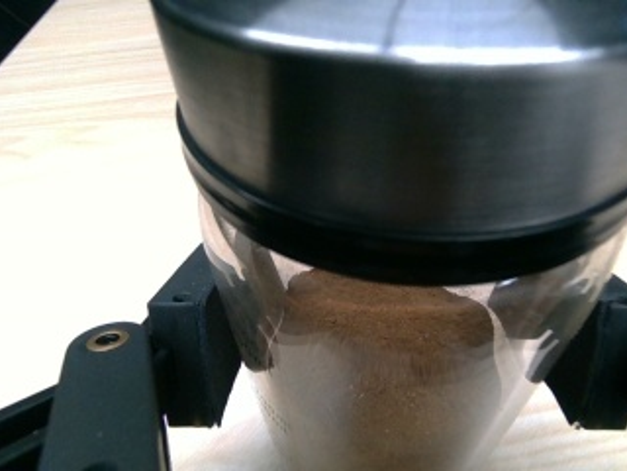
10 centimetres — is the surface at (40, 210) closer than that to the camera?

No.

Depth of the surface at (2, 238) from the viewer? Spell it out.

Twenty-two centimetres.

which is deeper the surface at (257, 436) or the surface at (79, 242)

The surface at (79, 242).

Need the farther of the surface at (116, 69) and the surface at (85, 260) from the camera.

The surface at (116, 69).

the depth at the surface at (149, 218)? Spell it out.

Twenty-two centimetres.

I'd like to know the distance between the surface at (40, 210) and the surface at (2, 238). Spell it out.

Two centimetres.

